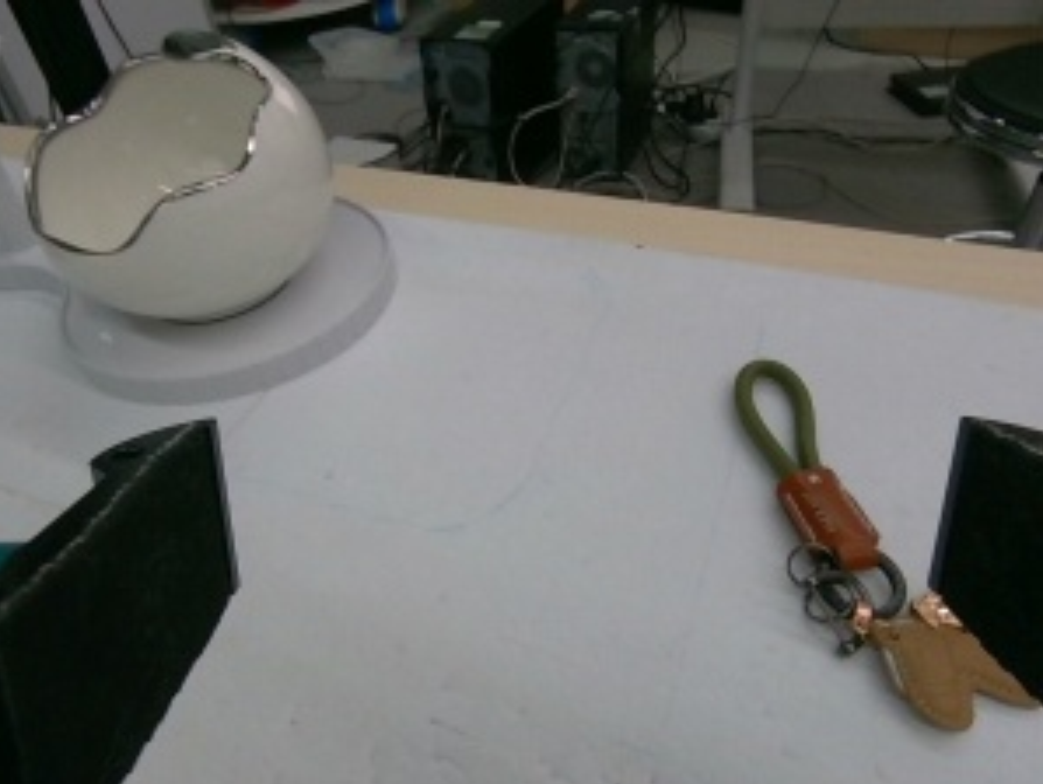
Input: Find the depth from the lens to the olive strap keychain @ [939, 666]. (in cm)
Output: 21.9
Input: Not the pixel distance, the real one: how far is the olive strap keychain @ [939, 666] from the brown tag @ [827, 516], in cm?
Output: 5.5
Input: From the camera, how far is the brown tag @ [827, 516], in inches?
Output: 10.0
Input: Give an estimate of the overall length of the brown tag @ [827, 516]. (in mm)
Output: 39
